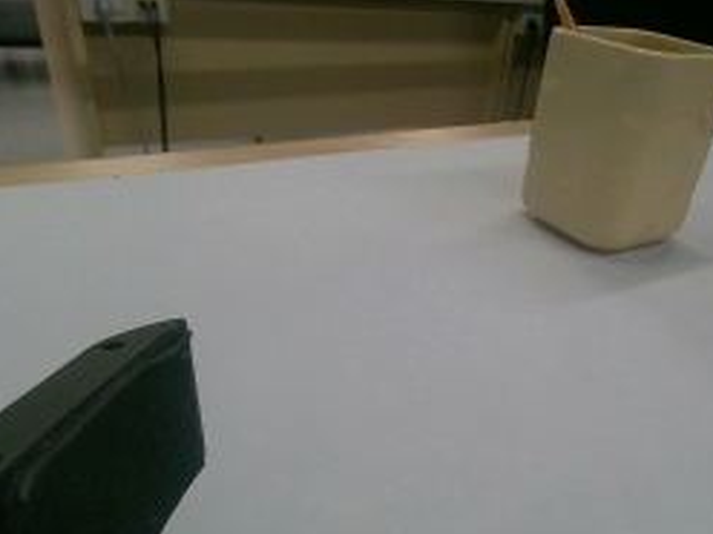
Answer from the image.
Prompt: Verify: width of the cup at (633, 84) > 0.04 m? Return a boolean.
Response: True

